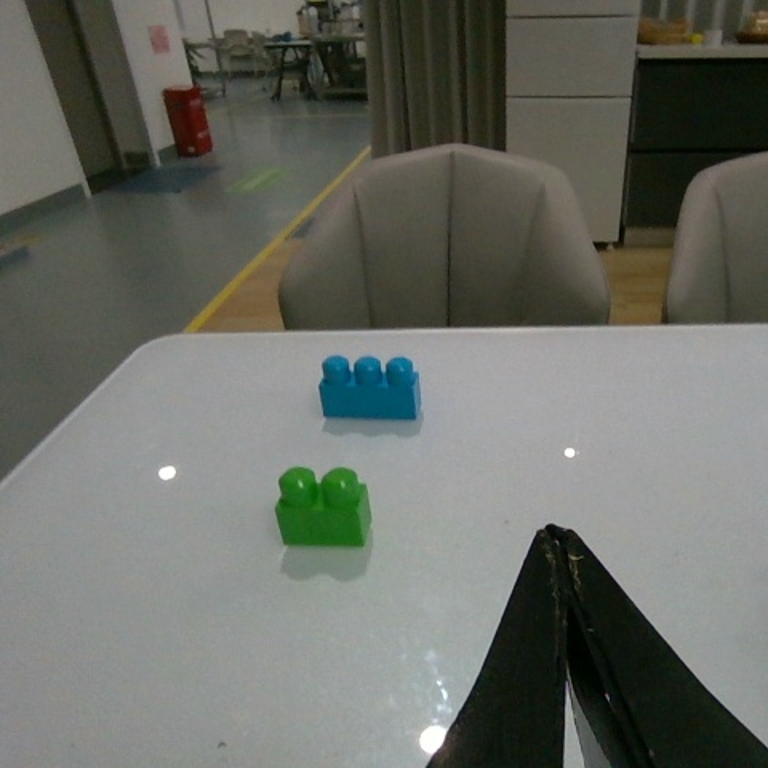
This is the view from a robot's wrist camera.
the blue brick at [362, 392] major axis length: 0.101 m
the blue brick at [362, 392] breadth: 0.063 m
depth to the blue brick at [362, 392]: 0.639 m
